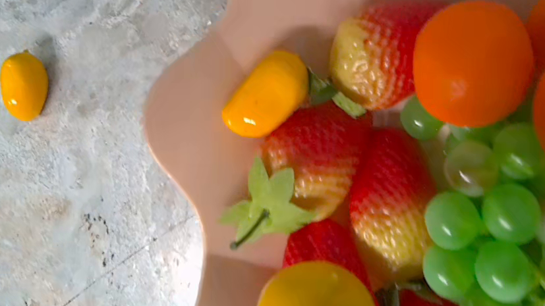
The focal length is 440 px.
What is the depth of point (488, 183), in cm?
15.3
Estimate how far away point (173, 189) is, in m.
0.248
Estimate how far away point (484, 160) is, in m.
0.153
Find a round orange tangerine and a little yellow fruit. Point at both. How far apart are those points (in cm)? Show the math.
Round orange tangerine: pixel (473, 49), depth ≈ 14.8 cm
Little yellow fruit: pixel (25, 79), depth ≈ 26.2 cm
Difference in the image plane ≈ 22.2 cm
Depth difference = 26.2 - 14.8 = 11.4 cm
Distance = √(difference in the image plane² + depth difference²) = √(22.2² + 11.4²) = 25.0 cm
